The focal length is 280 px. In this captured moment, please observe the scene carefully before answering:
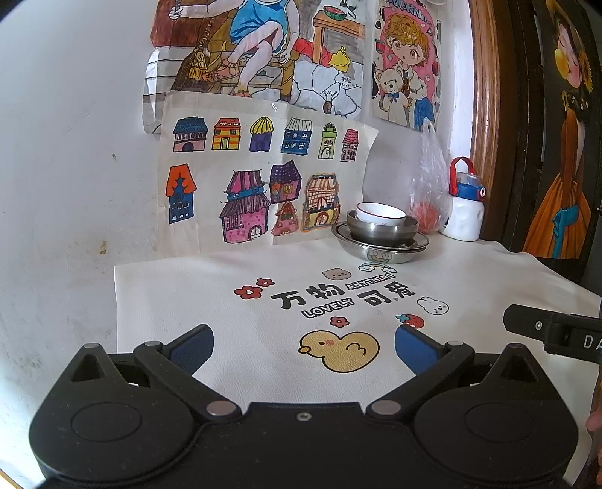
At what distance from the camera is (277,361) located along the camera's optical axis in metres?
0.22

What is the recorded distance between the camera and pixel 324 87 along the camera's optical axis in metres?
0.41

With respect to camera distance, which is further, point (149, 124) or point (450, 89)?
point (450, 89)

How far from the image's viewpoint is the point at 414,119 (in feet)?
1.84

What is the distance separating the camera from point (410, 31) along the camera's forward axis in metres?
0.46

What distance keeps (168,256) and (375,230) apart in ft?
1.04

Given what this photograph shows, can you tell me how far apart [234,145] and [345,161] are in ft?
0.71

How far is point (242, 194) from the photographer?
1.333ft

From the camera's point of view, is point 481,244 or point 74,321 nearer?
point 74,321

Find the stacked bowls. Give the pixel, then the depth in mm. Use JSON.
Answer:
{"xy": [380, 233], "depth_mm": 430}

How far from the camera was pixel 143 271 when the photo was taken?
0.33 meters

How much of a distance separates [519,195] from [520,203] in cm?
3.0

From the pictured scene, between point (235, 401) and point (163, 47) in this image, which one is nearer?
point (235, 401)

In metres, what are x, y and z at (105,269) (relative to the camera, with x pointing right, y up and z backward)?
(-0.281, -0.015, -0.326)

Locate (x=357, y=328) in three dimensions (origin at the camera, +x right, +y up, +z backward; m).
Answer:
(0.053, -0.068, -0.269)

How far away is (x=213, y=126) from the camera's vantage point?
0.34m

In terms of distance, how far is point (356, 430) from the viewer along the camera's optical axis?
5.2 centimetres

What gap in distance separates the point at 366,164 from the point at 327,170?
9.8cm
